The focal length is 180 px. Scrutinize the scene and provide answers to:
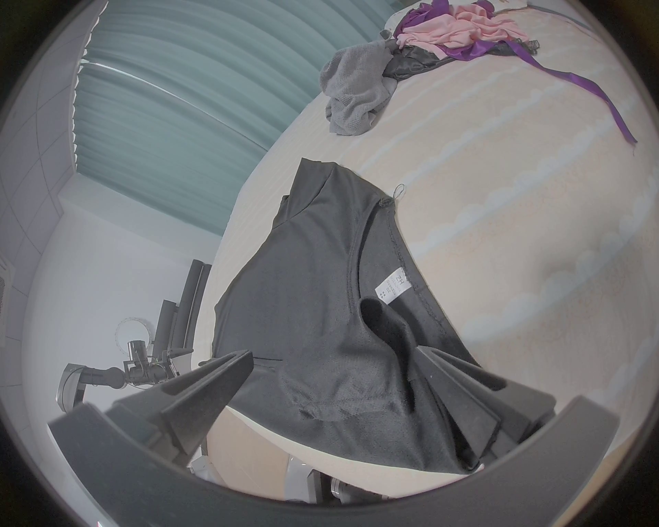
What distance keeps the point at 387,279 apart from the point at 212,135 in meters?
1.998

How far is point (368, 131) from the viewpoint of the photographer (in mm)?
258

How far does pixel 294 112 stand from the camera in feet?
3.847

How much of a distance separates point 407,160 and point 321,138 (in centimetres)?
32.0

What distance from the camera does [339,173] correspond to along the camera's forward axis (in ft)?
0.803

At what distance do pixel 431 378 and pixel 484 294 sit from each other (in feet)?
0.220

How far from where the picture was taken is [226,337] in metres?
0.388

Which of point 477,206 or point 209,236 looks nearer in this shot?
point 477,206

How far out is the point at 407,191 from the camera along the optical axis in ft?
0.545

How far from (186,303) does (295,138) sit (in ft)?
7.069

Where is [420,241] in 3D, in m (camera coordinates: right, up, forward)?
(0.078, 0.019, 0.140)

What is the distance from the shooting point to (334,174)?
0.818ft

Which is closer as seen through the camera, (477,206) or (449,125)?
(477,206)

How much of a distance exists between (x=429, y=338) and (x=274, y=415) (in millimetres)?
207

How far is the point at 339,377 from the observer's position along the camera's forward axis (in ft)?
0.433

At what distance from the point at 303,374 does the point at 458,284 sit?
0.517 feet

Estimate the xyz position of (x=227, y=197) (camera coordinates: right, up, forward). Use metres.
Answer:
(-1.246, 0.807, 1.927)

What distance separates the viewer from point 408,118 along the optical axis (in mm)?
198

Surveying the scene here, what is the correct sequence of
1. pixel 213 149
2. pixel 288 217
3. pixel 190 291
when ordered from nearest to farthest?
pixel 288 217, pixel 213 149, pixel 190 291

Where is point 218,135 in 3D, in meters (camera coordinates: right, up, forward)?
(-1.031, 1.194, 1.260)

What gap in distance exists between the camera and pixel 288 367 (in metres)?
0.177

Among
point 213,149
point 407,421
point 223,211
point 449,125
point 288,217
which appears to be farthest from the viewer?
point 223,211
